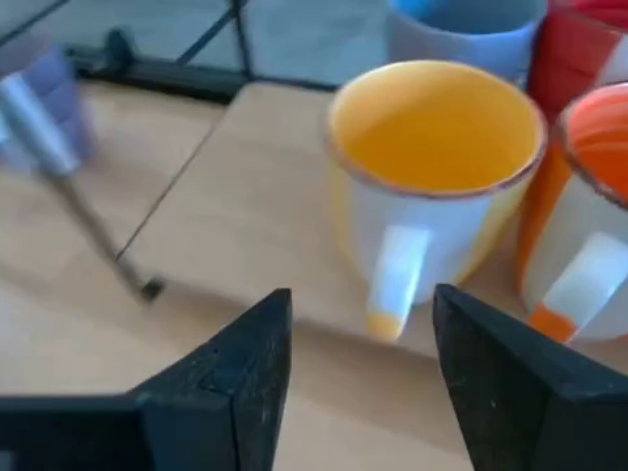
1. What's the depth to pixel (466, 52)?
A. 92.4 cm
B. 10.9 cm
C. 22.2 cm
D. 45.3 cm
C
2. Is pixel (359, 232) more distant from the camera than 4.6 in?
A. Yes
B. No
A
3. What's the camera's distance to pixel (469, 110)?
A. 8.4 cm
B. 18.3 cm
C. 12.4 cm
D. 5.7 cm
B
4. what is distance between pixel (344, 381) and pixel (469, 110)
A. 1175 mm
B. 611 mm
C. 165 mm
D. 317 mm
C
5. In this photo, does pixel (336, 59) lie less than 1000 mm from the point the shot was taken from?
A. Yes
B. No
B
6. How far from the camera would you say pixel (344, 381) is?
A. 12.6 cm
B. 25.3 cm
B
